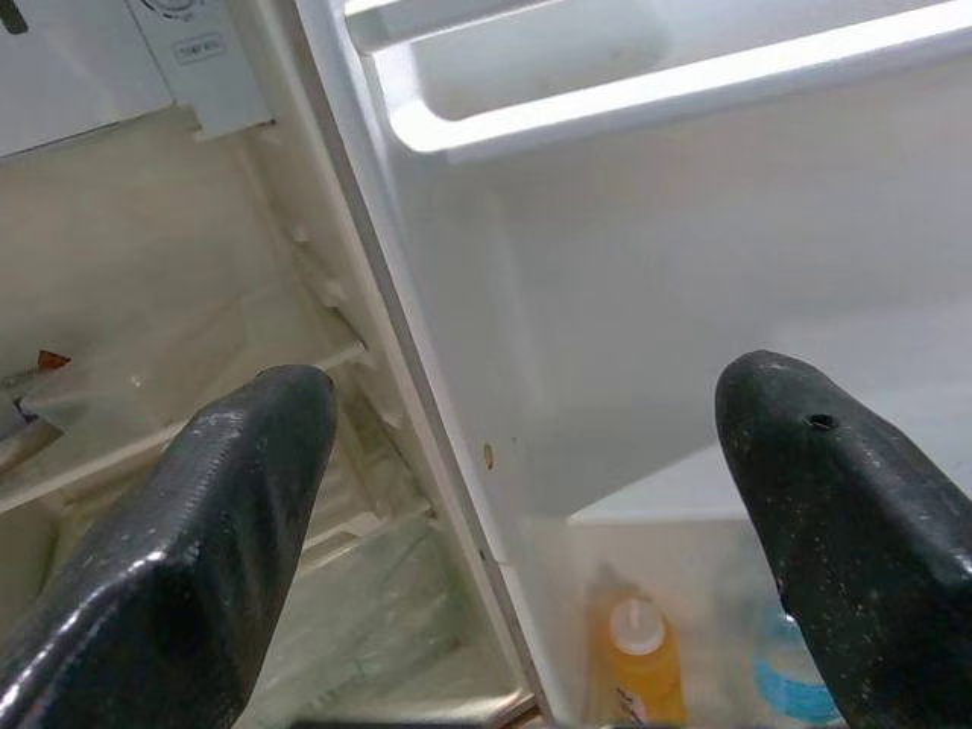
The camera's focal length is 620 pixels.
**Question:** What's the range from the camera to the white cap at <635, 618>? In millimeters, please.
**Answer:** 425

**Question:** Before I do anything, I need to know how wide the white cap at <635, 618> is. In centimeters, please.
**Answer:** 3.6

